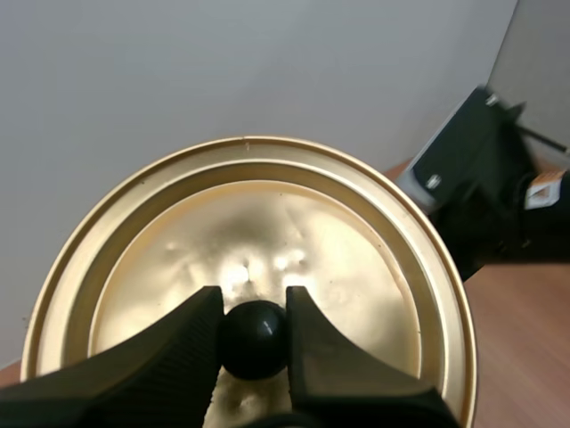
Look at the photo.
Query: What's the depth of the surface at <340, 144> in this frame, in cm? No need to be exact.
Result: Approximately 53 cm.
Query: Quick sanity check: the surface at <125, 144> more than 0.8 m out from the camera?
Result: No
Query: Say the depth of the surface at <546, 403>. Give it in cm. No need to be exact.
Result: Its depth is about 42 cm.
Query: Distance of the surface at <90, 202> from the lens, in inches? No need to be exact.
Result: 14 in, roughly.
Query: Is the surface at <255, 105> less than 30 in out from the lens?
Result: Yes
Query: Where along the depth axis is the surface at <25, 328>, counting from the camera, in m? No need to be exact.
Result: Around 0.42 m.
